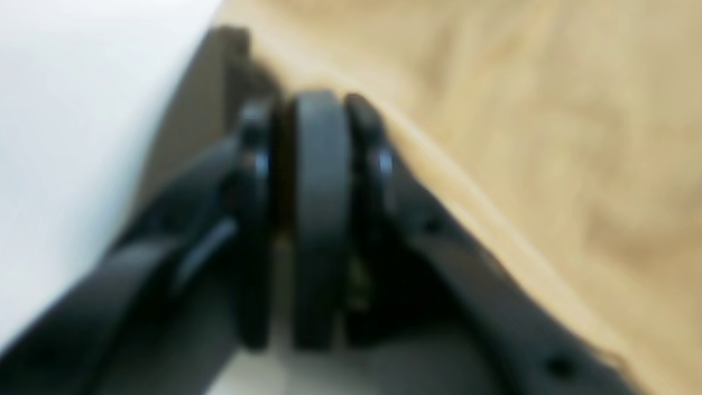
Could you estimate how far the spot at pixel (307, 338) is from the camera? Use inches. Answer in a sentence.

The camera is separated from the spot at pixel (307, 338) by 4.1 in.

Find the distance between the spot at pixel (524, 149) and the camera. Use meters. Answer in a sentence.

The distance between the lens and the spot at pixel (524, 149) is 0.206 m.

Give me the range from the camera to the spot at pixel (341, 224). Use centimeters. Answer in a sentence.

Looking through the camera, the spot at pixel (341, 224) is about 9.9 cm away.

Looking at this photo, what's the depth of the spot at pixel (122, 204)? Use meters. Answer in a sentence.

The spot at pixel (122, 204) is at a depth of 0.178 m.

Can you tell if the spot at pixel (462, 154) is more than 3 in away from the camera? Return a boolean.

True

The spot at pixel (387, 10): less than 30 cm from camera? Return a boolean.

True

